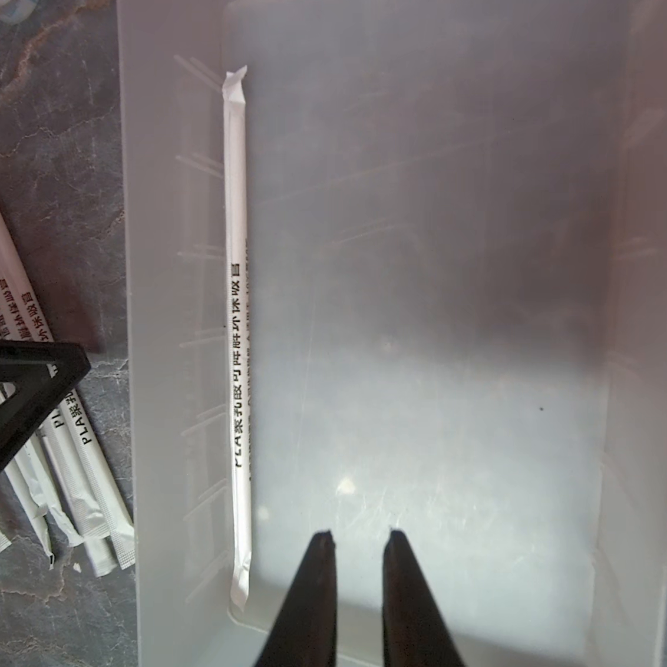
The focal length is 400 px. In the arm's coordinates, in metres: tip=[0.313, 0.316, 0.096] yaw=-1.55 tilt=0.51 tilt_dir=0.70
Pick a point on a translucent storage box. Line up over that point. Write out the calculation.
Translucent storage box: at (481, 128)
Spot straight below the gripper: (418, 446)
Gap right in the image ≈ 0.022 m
Gap up in the image ≈ 0.122 m
Image right, in the arm's axes = (cos(yaw), sin(yaw)) = (cos(-1.55), sin(-1.55)) = (0.021, -1.000)
Image up, in the arm's axes = (-sin(yaw), cos(yaw)) = (1.000, 0.021)
Move = gap right · image right + gap up · image up = 0.022 · (0.021, -1.000) + 0.122 · (1.000, 0.021) = (0.122, -0.019) m
New position = tip + move = (0.313, 0.316) + (0.122, -0.019) = (0.435, 0.297) m
Distance to move = √(0.122² + (-0.019)²) = 0.123 m
Lined up before moving (within 0.02 m)? 0.123 ≥ 0.02, so no
